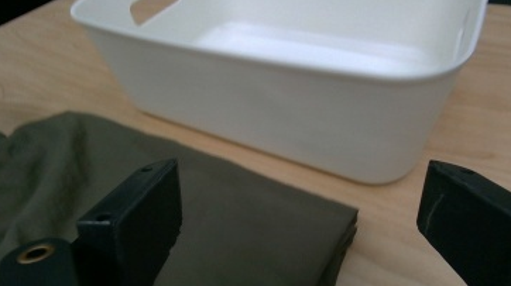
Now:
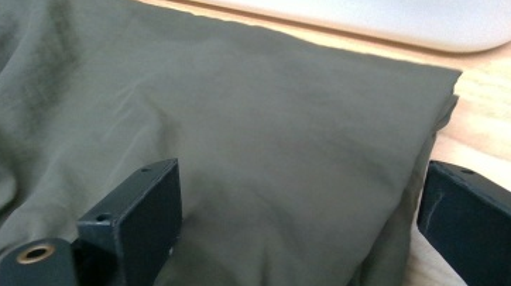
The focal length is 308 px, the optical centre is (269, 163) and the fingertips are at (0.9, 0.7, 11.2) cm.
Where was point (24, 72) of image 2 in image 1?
[47, 194]
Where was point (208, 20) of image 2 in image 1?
[189, 151]
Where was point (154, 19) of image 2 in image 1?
[149, 146]
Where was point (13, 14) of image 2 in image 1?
[43, 145]
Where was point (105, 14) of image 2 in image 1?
[112, 142]
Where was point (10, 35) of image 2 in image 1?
[39, 162]
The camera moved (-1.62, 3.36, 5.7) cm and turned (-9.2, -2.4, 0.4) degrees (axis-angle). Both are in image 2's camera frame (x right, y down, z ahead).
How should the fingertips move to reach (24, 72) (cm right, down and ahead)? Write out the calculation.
In image 1: (47, 194)
Lens distortion: small
With the camera's turn undone = (47, 194) rotated by (9.2, 2.4, -0.4) degrees = (67, 146)
Parallax in y = 146 - 72 = 74 px
Pixels from centre = 146 - 163 = -17 px
Depth = (focal length * move down - pixels from centre * move ahead) / parallax = (308 * 3.36 - (-17) * 5.7) / 74 = (1034.88 - (-96.9)) / 74 = 1131.78 / 74 = 15.3 cm
Right of the camera ~ -12.3 cm
Down from the camera ~ -4.6 cm
From the fingertips = (right, down, depth) - fingertips = (-12.3, -4.6, 15.3) - (0.9, 0.7, 11.2) = (-13.2, -5.3, 4.1) cm
Between the fingers? no
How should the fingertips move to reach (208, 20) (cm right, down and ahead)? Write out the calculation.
In image 1: (189, 151)
Lens distortion: small
With the camera's turn undone = (189, 151) rotated by (9.2, 2.4, -0.4) degrees = (201, 102)
Parallax in y = 102 - 20 = 82 px
Pixels from centre = 102 - 163 = -61 px
Depth = (focal length * move down - pixels from centre * move ahead) / parallax = (308 * 3.36 - (-61) * 5.7) / 82 = (1034.88 - (-347.7)) / 82 = 1382.58 / 82 = 16.9 cm
Right of the camera = (x - centre x) * depth / focal length = (208 - 269) * 16.9 / 308 = -3.3 cm
Down from the camera = (y - centre y) * depth / focal length = (20 - 163) * 16.9 / 308 = -7.8 cm
From the fingertips = (right, down, depth) - fingertips = (-3.3, -7.8, 16.9) - (0.9, 0.7, 11.2) = (-4.2, -8.5, 5.7) cm
Between the fingers? no
